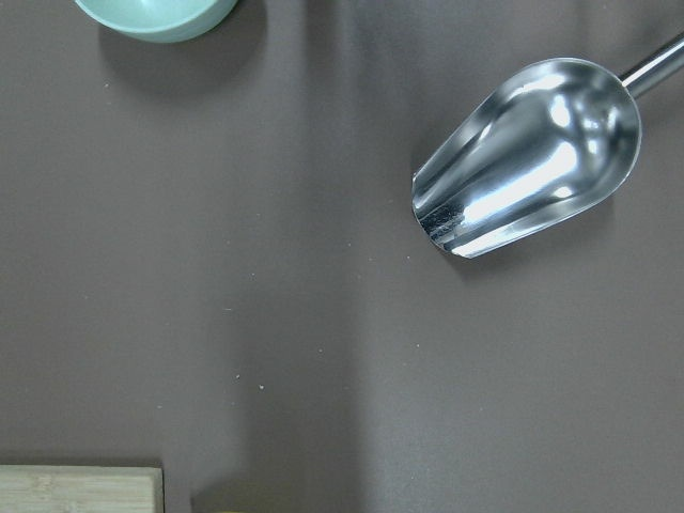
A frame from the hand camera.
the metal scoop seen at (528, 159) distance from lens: 0.327m
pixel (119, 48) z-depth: 0.388m
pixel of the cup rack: Can't see any cup rack
